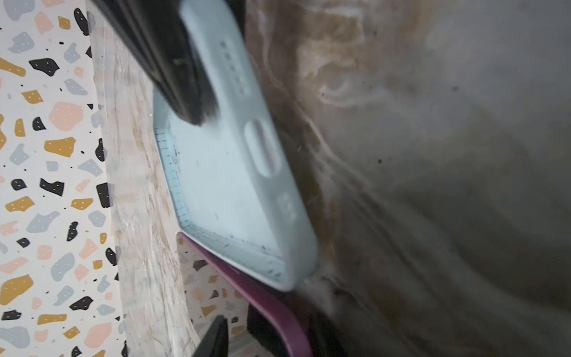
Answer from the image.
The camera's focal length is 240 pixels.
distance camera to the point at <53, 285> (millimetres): 487
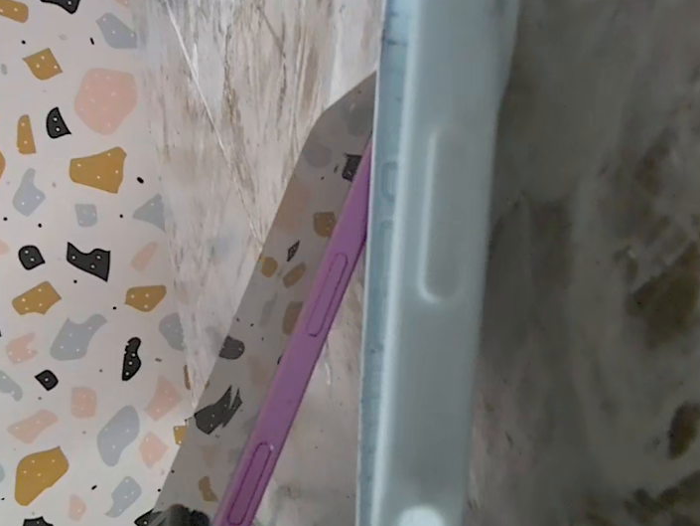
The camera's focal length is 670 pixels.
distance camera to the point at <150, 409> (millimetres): 728
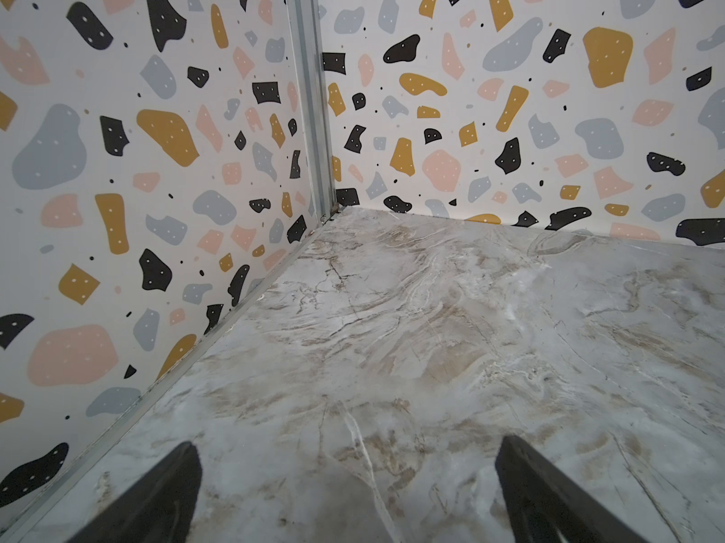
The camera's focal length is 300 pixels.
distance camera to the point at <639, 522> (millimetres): 168
